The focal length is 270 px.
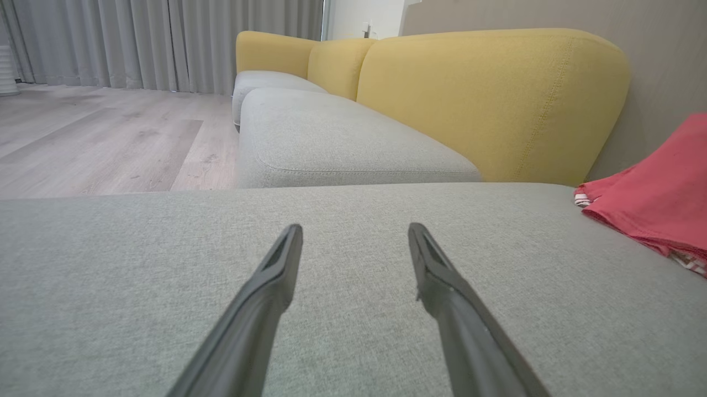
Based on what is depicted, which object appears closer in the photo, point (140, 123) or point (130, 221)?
point (130, 221)

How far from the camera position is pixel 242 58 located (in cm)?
228.3

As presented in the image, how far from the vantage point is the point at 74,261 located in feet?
0.536

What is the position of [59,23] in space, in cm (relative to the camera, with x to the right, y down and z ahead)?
(-267.5, -169.8, 224.8)

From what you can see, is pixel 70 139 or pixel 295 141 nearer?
pixel 295 141

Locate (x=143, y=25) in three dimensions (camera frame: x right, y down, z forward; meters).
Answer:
(-2.014, -1.785, 2.486)

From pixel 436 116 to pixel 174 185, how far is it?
3.268 ft

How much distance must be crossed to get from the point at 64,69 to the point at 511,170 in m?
3.803

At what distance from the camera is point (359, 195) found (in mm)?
316

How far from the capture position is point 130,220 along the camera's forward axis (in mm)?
216

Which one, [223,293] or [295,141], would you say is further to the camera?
[295,141]

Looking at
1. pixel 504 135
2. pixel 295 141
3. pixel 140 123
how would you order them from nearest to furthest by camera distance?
pixel 295 141, pixel 504 135, pixel 140 123

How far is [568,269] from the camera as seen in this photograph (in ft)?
0.732

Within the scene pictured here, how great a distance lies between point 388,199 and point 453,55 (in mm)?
737

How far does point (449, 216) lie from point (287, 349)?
0.713ft

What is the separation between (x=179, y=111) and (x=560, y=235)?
2.511 meters

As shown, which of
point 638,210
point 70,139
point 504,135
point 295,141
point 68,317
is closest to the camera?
point 68,317

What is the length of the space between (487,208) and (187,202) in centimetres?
33.0

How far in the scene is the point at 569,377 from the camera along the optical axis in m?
0.136

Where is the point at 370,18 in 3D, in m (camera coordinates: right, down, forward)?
(0.130, -1.394, 1.933)

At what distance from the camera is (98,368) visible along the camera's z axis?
0.362 ft

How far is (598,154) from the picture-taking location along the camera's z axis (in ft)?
2.301

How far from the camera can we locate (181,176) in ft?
3.624
